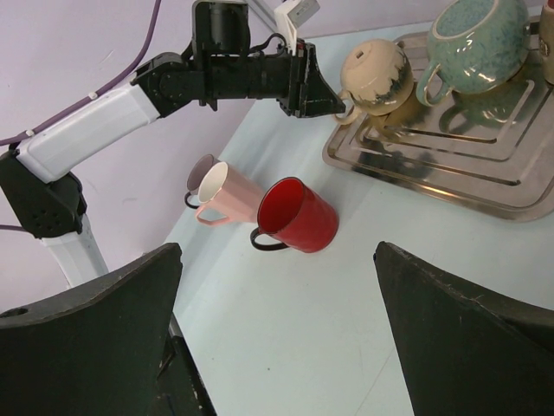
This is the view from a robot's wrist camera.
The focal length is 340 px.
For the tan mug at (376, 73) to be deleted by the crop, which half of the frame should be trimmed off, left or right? Right.
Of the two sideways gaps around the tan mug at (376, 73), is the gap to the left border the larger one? Yes.
